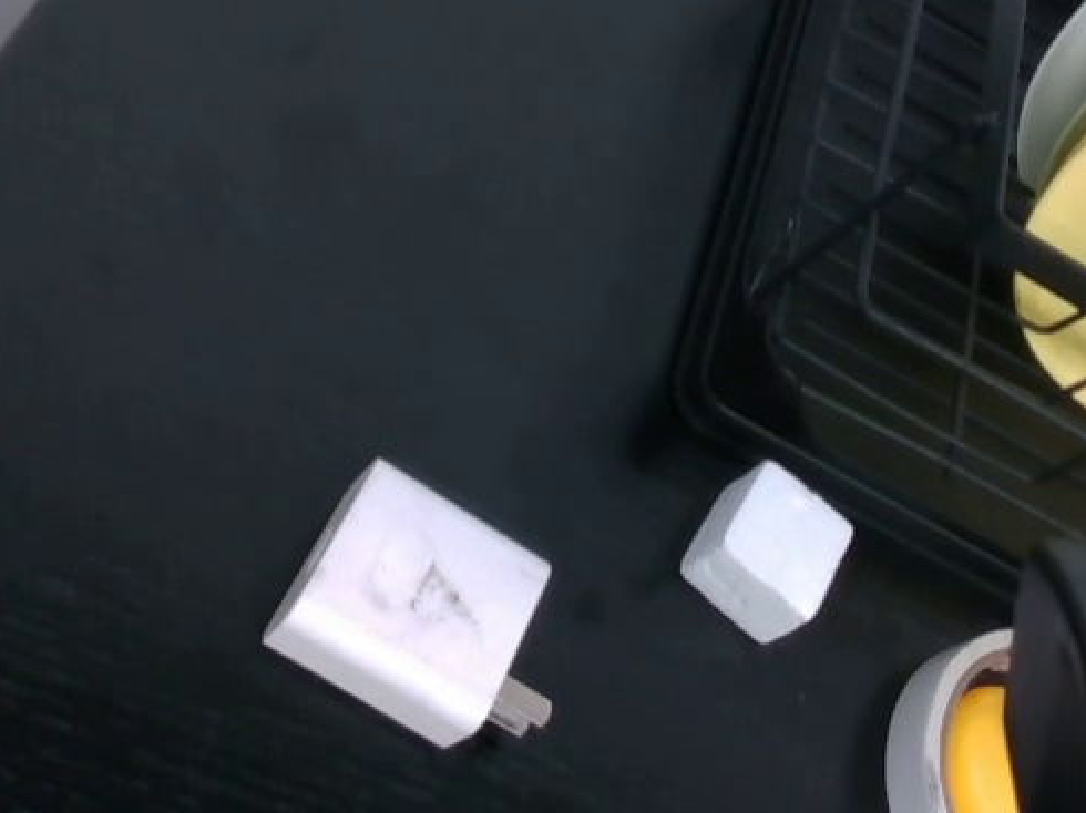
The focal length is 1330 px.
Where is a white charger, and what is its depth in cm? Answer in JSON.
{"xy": [411, 603], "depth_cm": 31.8}
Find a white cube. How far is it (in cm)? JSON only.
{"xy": [765, 557], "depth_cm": 38.0}
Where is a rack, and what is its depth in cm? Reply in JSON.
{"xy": [854, 348], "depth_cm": 45.4}
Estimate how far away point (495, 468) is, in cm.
38.2
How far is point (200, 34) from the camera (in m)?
0.410
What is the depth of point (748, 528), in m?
0.383
